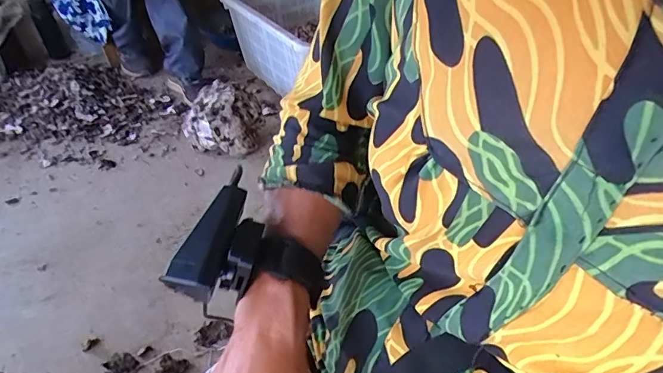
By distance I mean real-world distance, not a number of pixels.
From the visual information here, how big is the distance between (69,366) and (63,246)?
0.313 meters

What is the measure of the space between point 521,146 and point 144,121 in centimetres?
140.8

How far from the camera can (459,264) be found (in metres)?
0.224

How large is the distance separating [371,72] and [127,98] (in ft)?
4.557

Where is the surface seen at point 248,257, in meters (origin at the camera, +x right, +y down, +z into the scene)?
(-0.050, 0.042, 0.265)

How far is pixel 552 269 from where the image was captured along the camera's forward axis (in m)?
0.179

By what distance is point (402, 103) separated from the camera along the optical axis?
8.79 inches

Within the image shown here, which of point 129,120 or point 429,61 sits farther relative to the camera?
point 129,120

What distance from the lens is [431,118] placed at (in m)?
0.206

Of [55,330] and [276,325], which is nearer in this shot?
[276,325]

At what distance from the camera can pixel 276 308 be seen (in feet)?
0.874

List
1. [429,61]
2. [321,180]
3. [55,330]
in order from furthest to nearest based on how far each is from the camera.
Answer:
[55,330] → [321,180] → [429,61]

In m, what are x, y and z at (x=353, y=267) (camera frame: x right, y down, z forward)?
(0.017, 0.062, 0.340)

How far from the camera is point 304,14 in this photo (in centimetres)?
154.5

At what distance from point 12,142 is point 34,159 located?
0.143 m

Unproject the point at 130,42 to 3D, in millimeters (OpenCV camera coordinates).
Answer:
(-724, -518, 1603)

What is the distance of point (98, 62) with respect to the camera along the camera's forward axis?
5.610 feet

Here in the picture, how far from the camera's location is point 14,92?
1.494 m

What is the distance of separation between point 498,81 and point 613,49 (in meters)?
0.043

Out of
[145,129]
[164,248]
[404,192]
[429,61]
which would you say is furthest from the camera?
[145,129]

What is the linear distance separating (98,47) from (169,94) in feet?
1.502

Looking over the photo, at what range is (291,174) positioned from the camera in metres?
0.311

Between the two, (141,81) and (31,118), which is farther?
(141,81)
